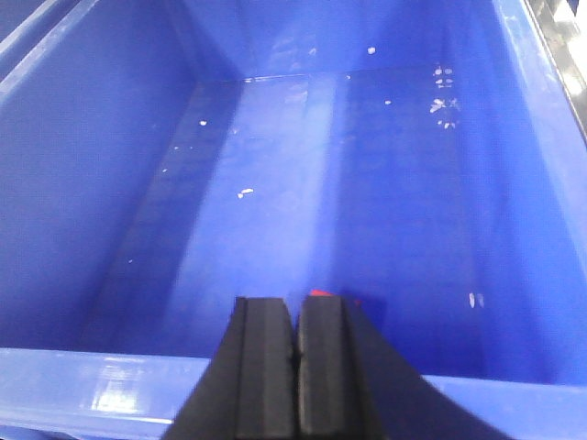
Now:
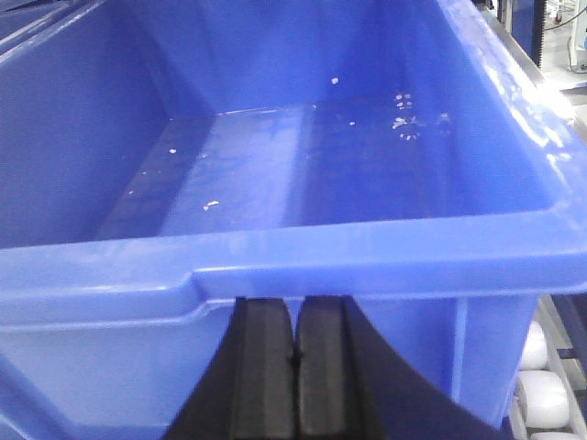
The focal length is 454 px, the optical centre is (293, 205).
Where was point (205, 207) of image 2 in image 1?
[240, 195]
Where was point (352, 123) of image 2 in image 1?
[388, 102]
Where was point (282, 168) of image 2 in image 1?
[315, 153]
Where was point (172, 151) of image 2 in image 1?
[203, 123]
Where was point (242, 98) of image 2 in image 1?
[273, 64]
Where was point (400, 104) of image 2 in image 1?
[439, 82]
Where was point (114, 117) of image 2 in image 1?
[145, 93]
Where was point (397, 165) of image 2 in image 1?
[434, 159]
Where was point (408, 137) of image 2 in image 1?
[447, 125]
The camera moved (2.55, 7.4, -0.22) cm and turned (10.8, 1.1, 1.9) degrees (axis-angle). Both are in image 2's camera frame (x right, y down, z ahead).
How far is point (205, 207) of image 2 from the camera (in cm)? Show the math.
Match in image 1: (240, 195)
Lens distortion: small
Without the rotation = (240, 195) rotated by (-10.8, -1.1, -1.9) degrees = (231, 283)
Parallax in y = 283 - 207 = 76 px
Pixels from centre = 283 - 205 = 78 px
Depth = (focal length · move down - pixels from centre · move ahead) / parallax = (454 · 7.4 - 78 · (-0.22)) / 76 = (3359.6 - (-17.16)) / 76 = 3376.76 / 76 = 44.4 cm
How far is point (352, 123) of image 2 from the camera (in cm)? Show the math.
Match in image 1: (388, 102)
Lens distortion: small
Without the rotation = (388, 102) rotated by (-10.8, -1.1, -1.9) degrees = (375, 187)
Parallax in y = 187 - 123 = 64 px
Pixels from centre = 187 - 205 = -18 px
Depth = (focal length · move down - pixels from centre · move ahead) / parallax = (454 · 7.4 - (-18) · (-0.22)) / 64 = (3359.6 - 3.96) / 64 = 3355.64 / 64 = 52.4 cm
